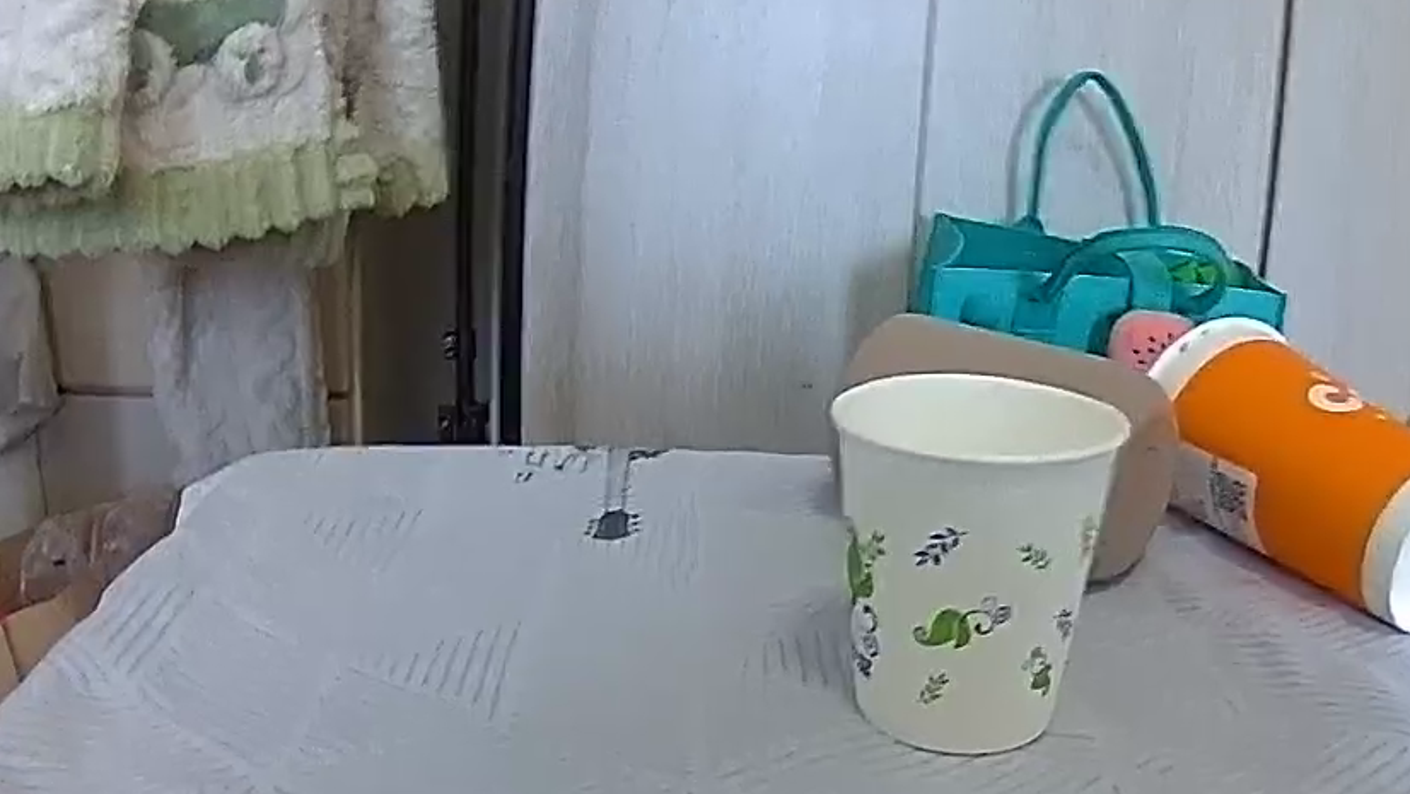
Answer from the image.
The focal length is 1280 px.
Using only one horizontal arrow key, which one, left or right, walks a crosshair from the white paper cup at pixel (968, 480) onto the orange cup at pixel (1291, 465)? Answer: right
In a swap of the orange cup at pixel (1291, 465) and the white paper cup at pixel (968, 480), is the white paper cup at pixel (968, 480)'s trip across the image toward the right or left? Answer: right
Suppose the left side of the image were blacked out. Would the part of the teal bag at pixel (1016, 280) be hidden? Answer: no
